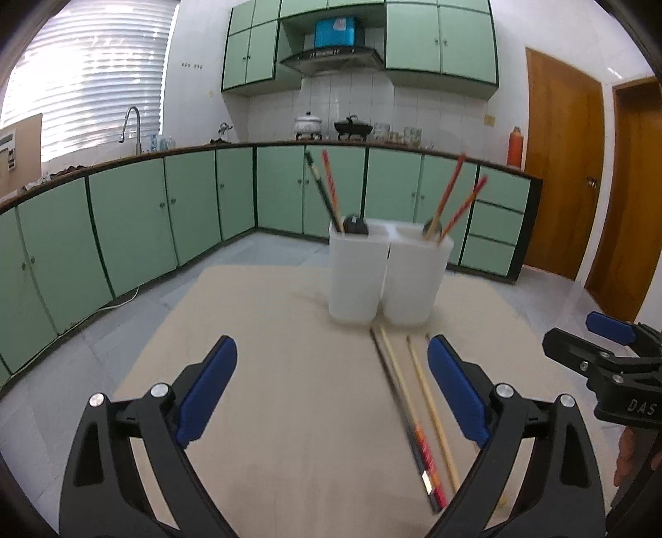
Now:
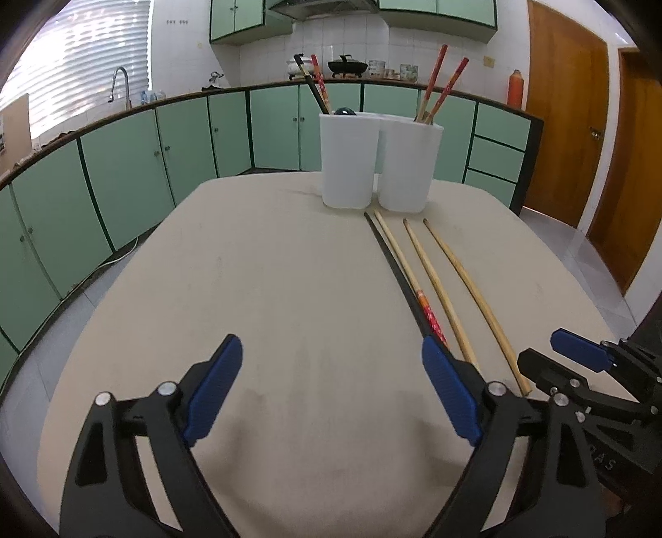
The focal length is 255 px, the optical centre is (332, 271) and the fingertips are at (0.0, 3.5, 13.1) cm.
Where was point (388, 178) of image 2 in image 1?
[394, 296]
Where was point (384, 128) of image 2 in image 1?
[393, 247]
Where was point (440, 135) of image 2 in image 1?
[449, 251]
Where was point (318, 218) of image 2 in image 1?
[323, 334]
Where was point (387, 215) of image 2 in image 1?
[391, 331]
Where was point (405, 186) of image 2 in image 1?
[411, 301]
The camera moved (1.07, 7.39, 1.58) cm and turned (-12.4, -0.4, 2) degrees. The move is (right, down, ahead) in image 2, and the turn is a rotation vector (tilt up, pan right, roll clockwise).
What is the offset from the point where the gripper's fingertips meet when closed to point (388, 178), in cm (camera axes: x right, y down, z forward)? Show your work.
Match in image 1: (394, 296)
Lens distortion: too large to triangulate
Estimated depth ~ 29.5 cm
Right of the camera ~ 6.8 cm
Down from the camera ~ -11.5 cm
Offset = (right, down, depth) - fingertips = (6.8, -11.5, 29.5) - (0.0, 3.5, 13.1) = (6.8, -15.0, 16.4) cm
Between the fingers? no
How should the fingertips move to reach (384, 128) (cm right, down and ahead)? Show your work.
Match in image 1: (393, 247)
Lens distortion: too large to triangulate
Estimated depth ~ 24.7 cm
Right of the camera ~ 5.7 cm
Down from the camera ~ -16.0 cm
Offset = (right, down, depth) - fingertips = (5.7, -16.0, 24.7) - (0.0, 3.5, 13.1) = (5.7, -19.5, 11.6) cm
Between the fingers? no
